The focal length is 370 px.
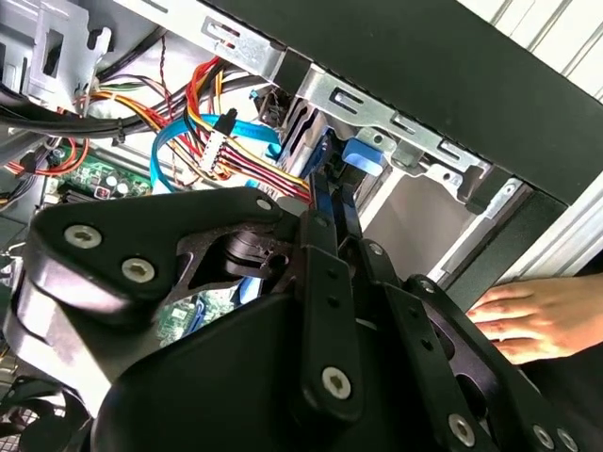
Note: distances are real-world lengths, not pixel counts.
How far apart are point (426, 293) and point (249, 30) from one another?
0.100 metres

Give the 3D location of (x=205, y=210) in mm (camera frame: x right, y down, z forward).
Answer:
(-24, -3, 95)

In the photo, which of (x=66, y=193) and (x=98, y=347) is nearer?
(x=98, y=347)

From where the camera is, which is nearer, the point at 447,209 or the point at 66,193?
the point at 447,209

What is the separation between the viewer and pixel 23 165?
0.821 ft

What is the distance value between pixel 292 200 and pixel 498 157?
0.081 meters

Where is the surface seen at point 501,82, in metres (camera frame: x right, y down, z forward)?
(0.069, -0.048, 0.126)

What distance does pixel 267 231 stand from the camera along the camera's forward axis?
11.0 centimetres

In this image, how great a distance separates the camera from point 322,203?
0.451 feet

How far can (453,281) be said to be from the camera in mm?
171

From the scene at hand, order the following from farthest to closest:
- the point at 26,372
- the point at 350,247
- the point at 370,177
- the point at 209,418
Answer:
1. the point at 26,372
2. the point at 370,177
3. the point at 350,247
4. the point at 209,418

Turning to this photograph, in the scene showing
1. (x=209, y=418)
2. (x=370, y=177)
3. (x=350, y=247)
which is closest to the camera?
(x=209, y=418)

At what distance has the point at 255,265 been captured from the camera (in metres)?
0.115

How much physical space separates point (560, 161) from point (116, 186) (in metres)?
0.296

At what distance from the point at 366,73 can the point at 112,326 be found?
0.104 metres

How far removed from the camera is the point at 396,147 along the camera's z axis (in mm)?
151

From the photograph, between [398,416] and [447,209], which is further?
[447,209]

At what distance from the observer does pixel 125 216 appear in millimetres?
80

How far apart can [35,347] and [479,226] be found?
16.1 centimetres

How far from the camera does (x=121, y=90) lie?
0.260 meters

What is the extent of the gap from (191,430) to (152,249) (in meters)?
0.036

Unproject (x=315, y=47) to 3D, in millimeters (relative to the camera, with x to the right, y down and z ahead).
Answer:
(5, -56, 117)

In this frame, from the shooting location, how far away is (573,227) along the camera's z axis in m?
0.373
